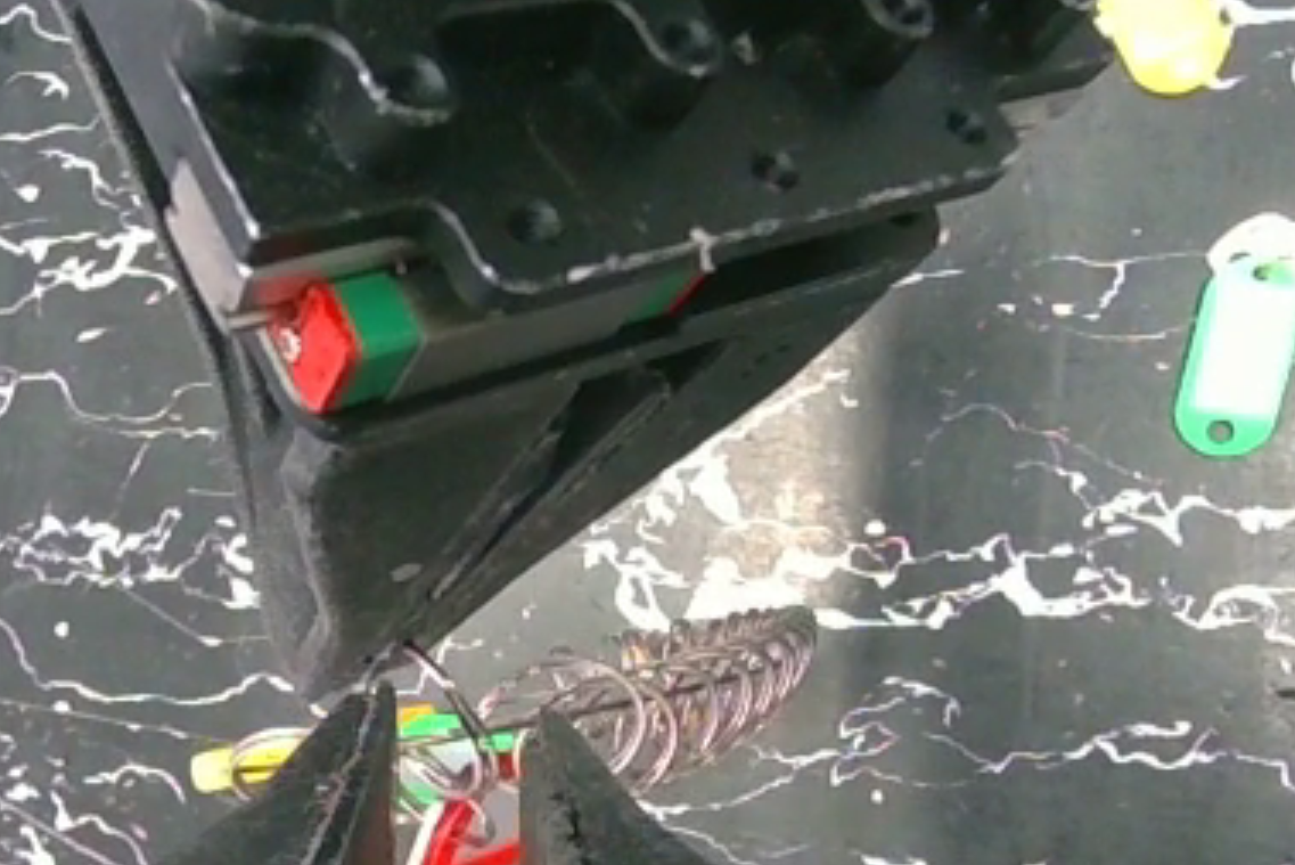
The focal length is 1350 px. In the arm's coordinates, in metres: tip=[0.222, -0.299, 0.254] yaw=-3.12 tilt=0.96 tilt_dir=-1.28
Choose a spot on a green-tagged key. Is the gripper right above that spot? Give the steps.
Green-tagged key: pixel (1255, 309)
Spot straight below the gripper: (766, 660)
Offset right in the picture ≈ 0.120 m
Offset up in the picture ≈ 0.086 m
Picture right, in the arm's axes = (cos(yaw), sin(yaw)) = (cos(-3.12), sin(-3.12)) = (-1.000, -0.022)
Picture up, in the arm's axes = (-sin(yaw), cos(yaw)) = (0.022, -1.000)
Move = offset right × picture right + offset up × picture up = 0.120 × (-1.000, -0.022) + 0.086 × (0.022, -1.000) = (-0.118, -0.089) m
Target = tip + move = (0.222, -0.299) + (-0.118, -0.089) = (0.104, -0.388) m
Length of the move = √((-0.118)² + (-0.089)²) = 0.148 m
Lined up (within 0.02 m)? 0.148 ≥ 0.02, so no
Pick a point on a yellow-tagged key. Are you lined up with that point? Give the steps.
Yellow-tagged key: pixel (1163, 22)
Spot straight below the gripper: (766, 660)
Offset right in the picture ≈ 0.102 m
Offset up in the picture ≈ 0.161 m
Picture right, in the arm's axes = (cos(yaw), sin(yaw)) = (cos(-3.12), sin(-3.12)) = (-1.000, -0.022)
Picture up, in the arm's axes = (-sin(yaw), cos(yaw)) = (0.022, -1.000)
Move = offset right × picture right + offset up × picture up = 0.102 × (-1.000, -0.022) + 0.161 × (0.022, -1.000) = (-0.098, -0.163) m
Target = tip + move = (0.222, -0.299) + (-0.098, -0.163) = (0.124, -0.462) m
Length of the move = √((-0.098)² + (-0.163)²) = 0.190 m
Lined up (within 0.02 m)? 0.190 ≥ 0.02, so no
